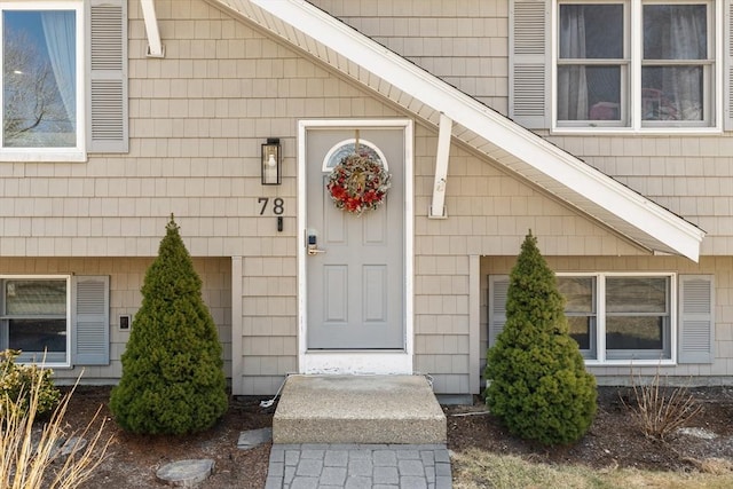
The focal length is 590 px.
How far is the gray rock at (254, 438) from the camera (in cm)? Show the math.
Edges: (237, 441), (271, 436)
Physical size ≈ 24.9 cm
Size in pixels = √((271 − 237)² + (441 − 436)²) = 34 px
Distance from the camera = focal length × physical size / size in pixels = 590 × 24.9 / 34 = 432.1 cm
